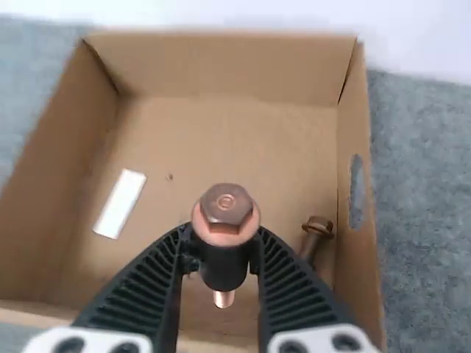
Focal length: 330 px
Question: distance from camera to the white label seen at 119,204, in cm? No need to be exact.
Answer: Close to 24 cm.

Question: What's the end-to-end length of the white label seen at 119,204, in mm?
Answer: It's 50 mm long.

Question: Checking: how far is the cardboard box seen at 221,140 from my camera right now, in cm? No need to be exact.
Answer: 26 cm.

